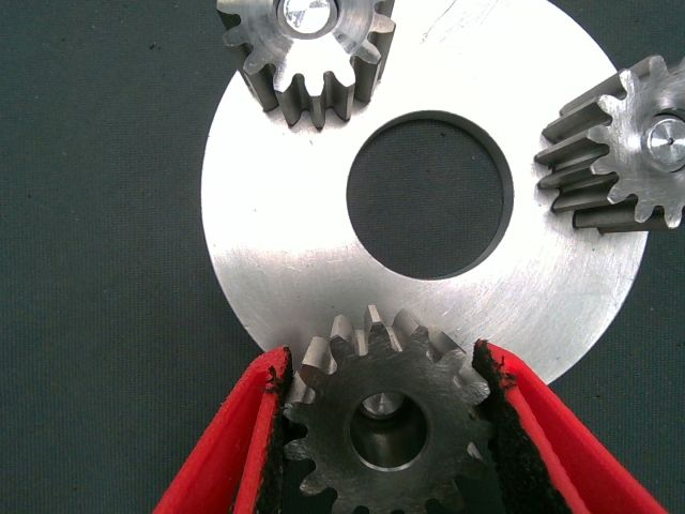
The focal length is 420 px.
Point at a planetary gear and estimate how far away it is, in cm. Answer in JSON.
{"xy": [313, 54], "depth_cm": 9.5}
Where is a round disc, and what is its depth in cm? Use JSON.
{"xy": [488, 66], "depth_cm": 12.1}
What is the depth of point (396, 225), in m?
0.129
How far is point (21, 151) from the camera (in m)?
0.126
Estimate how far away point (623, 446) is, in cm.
13.3
